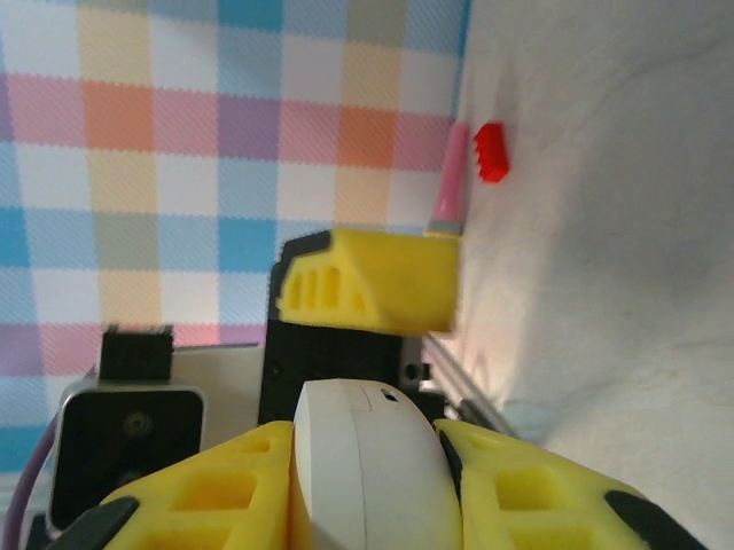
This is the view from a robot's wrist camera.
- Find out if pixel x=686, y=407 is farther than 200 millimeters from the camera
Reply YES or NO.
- YES
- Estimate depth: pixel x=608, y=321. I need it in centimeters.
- about 35.4 centimeters
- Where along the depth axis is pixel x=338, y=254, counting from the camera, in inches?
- about 4.2 inches
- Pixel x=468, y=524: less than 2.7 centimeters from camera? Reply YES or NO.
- NO
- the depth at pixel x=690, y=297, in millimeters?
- about 286 millimeters
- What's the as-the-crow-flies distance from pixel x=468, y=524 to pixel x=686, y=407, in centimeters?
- about 29.8 centimeters
